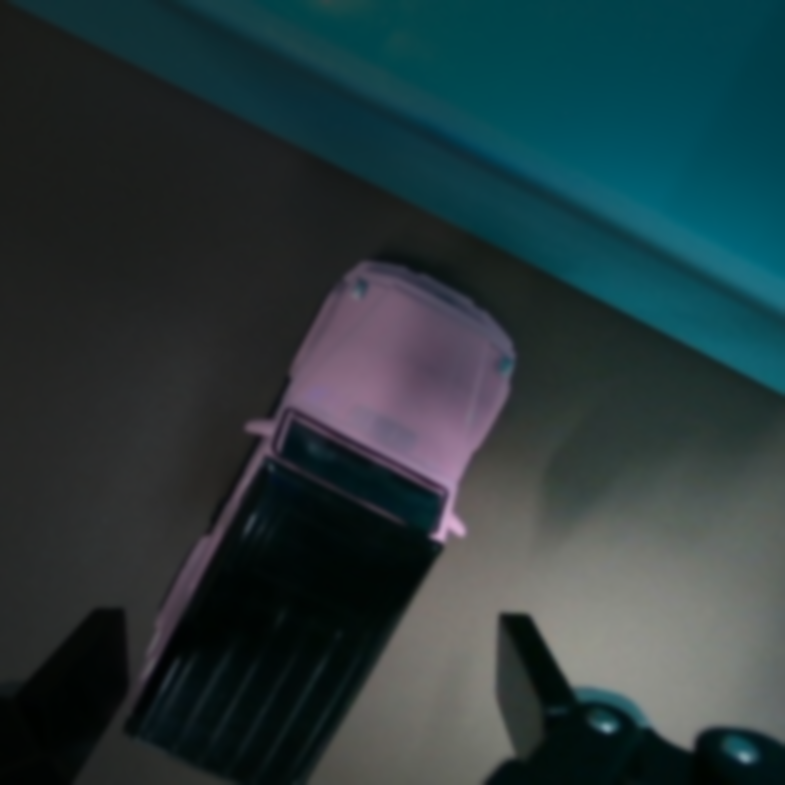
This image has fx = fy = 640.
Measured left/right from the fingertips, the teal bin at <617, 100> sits 3 inches to the right.
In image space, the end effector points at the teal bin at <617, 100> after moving up.
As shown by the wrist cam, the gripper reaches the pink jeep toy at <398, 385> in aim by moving up.
